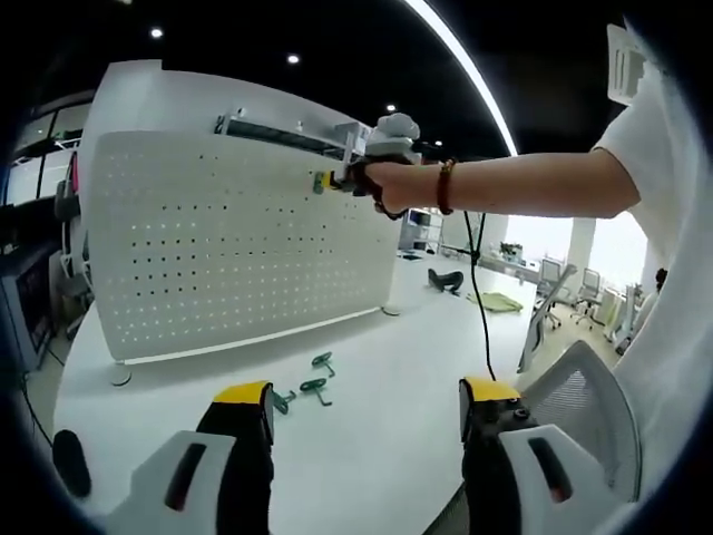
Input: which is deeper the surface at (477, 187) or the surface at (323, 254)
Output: the surface at (323, 254)
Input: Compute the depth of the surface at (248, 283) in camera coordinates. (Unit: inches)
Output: 15.2 inches
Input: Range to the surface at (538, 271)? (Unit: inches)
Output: 110.0 inches
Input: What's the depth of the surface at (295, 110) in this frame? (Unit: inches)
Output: 98.8 inches
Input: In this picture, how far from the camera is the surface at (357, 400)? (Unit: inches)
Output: 12.7 inches
